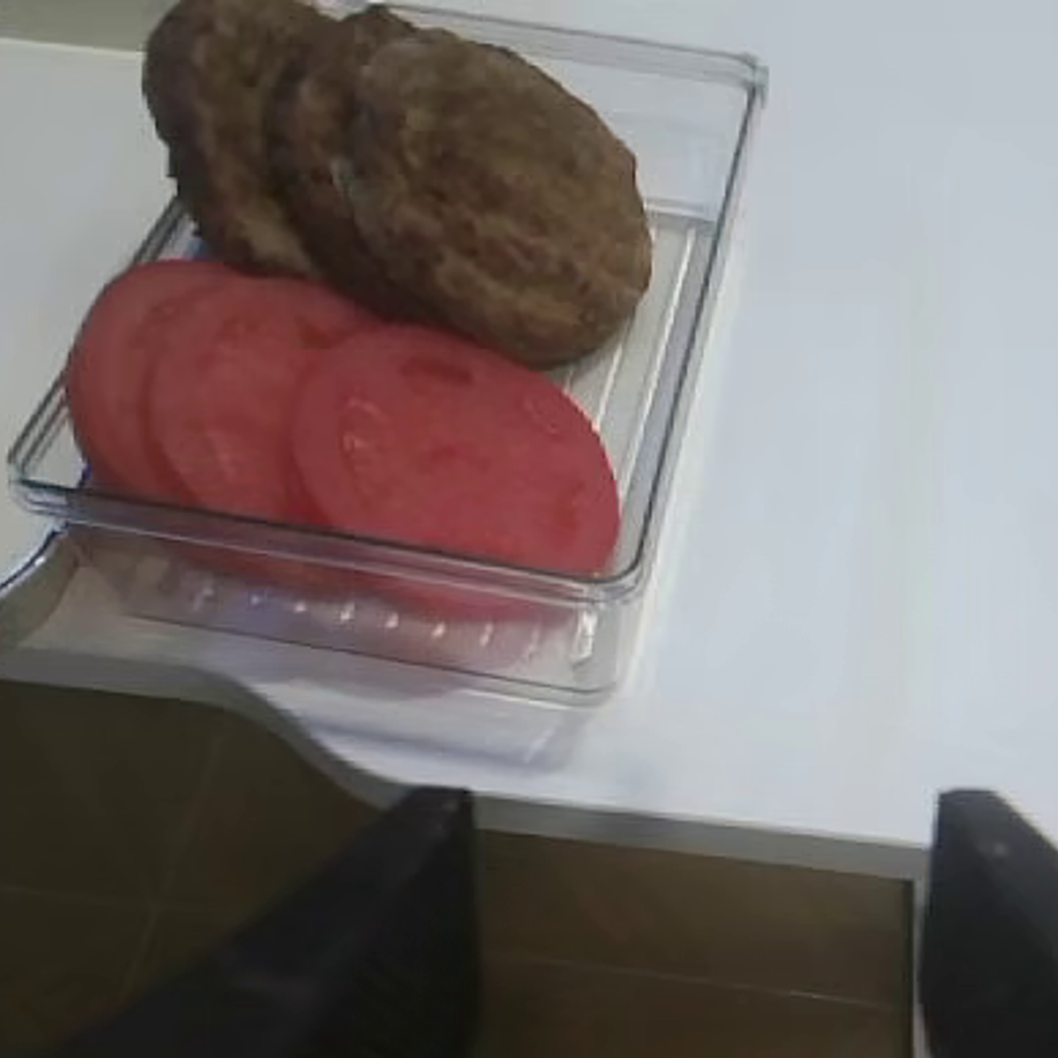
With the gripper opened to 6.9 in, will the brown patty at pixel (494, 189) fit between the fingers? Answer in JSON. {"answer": true}
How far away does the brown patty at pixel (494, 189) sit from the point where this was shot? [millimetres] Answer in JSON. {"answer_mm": 346}
